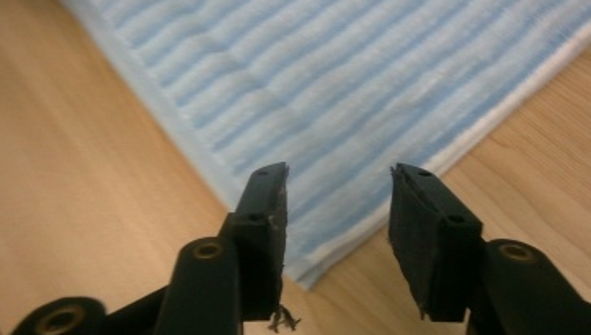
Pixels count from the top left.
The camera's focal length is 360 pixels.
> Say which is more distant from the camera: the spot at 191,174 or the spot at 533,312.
spot at 191,174
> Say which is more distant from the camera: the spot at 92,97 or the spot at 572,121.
spot at 92,97
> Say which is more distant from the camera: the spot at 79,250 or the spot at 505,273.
spot at 79,250
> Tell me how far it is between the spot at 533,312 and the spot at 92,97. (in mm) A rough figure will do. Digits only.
240
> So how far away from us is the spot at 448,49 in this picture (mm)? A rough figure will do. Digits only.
209
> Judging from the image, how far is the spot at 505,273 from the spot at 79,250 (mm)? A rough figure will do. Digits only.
197
